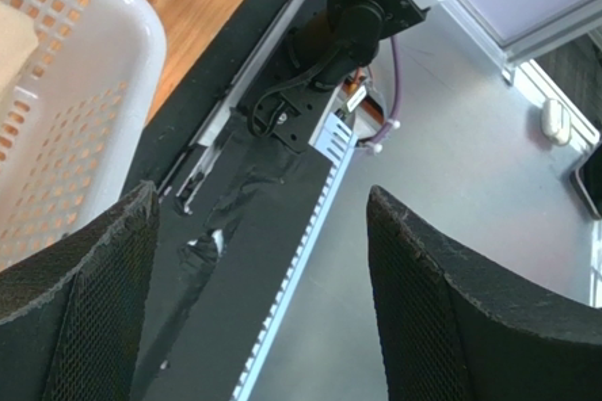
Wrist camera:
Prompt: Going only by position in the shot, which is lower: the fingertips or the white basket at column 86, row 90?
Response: The fingertips.

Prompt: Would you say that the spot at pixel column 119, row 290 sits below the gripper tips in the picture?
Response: Yes.

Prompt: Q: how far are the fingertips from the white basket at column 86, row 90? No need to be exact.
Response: 0.24 m.

